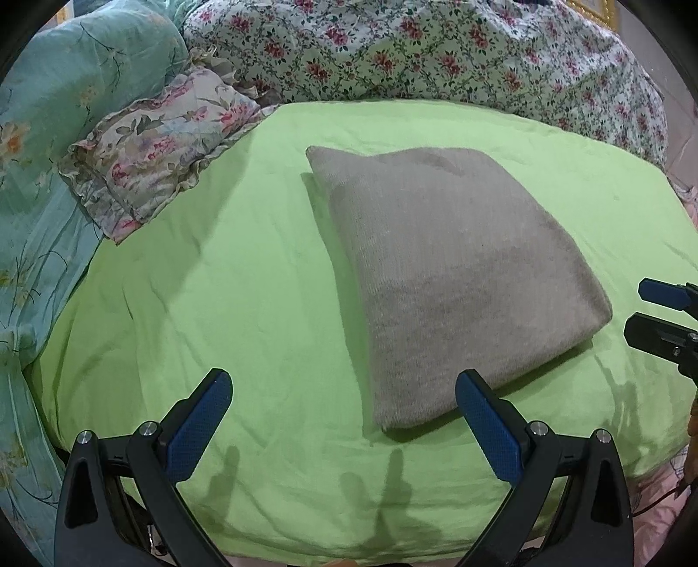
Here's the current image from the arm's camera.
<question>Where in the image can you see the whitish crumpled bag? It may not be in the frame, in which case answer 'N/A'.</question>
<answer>N/A</answer>
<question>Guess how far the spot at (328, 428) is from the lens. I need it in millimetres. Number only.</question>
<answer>184</answer>
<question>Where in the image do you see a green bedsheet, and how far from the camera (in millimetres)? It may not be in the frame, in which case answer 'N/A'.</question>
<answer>(244, 279), 265 millimetres</answer>
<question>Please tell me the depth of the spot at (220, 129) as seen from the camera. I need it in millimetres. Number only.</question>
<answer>426</answer>
